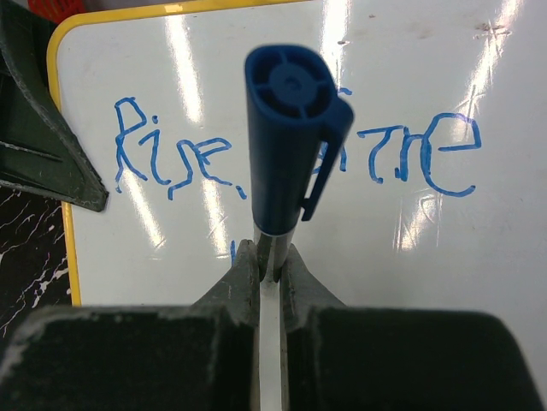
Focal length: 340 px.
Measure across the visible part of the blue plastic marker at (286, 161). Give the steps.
True size ≈ 1.6 cm
Edges: (250, 164), (335, 159)
Apparent size = sqrt((335 - 250)^2 + (164 - 159)^2) = 85 px
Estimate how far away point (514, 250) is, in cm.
16.6
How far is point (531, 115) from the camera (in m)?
0.16
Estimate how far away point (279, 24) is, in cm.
17.4
